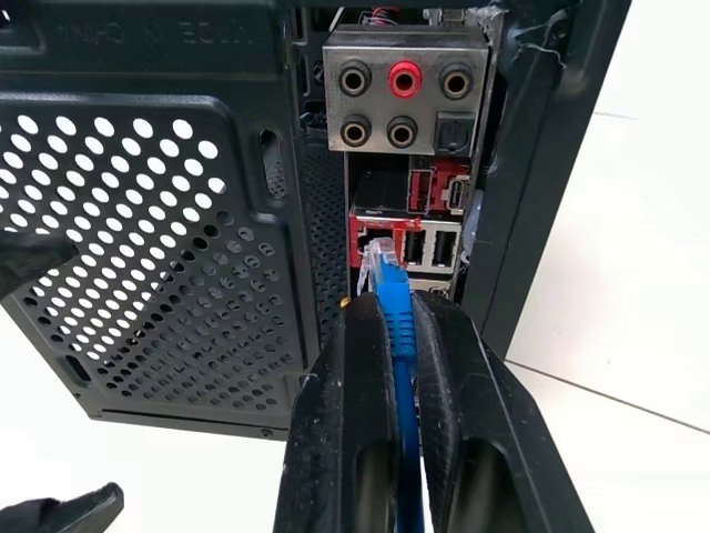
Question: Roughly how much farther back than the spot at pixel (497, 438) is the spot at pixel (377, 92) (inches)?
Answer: roughly 1.9 inches

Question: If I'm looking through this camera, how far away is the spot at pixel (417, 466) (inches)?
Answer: roughly 2.9 inches

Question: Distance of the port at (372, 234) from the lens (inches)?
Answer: roughly 5.3 inches

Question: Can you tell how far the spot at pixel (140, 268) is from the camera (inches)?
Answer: roughly 5.9 inches

